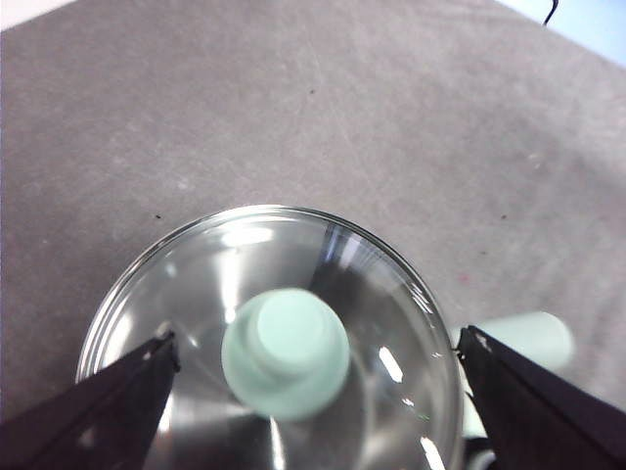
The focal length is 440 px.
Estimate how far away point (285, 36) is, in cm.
54.1
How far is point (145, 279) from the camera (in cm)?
19.3
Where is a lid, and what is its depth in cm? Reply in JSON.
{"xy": [269, 338], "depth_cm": 15.4}
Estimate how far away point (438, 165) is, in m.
0.467
